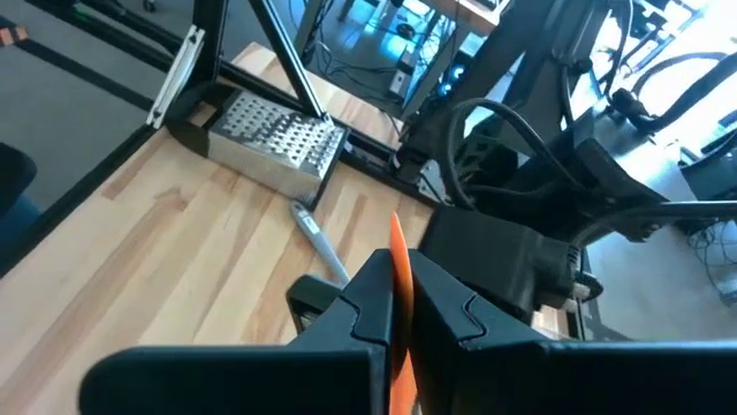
Distance of the orange handle at column 403, row 279 from the lens, in cm? Tell me briefly.
I'd say 8.9 centimeters.
Distance of the point at column 120, row 121 from the lens, in cm? Tell me briefly.
I'd say 144.2 centimeters.
Distance of the point at column 101, row 112 from the lens, in cm? Tell me briefly.
I'd say 143.4 centimeters.
Distance of the point at column 104, row 311 from the lens, in cm? Tell me briefly.
I'd say 37.8 centimeters.
Distance of the point at column 473, row 318 from the lens, in cm? Tell me briefly.
I'd say 6.7 centimeters.
Distance of the point at column 76, row 65 from the lens, in cm? Tell me briefly.
I'd say 149.7 centimeters.
